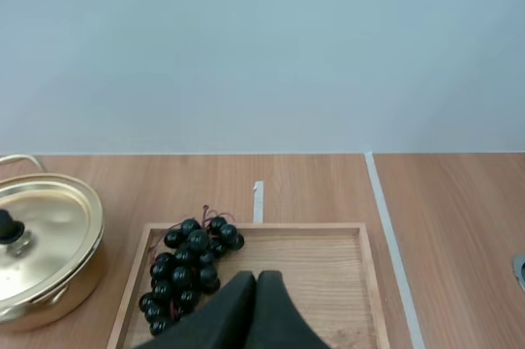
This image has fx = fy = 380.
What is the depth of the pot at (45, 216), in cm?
41.2
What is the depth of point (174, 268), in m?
0.374
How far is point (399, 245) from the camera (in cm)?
45.9
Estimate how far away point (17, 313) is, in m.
0.298
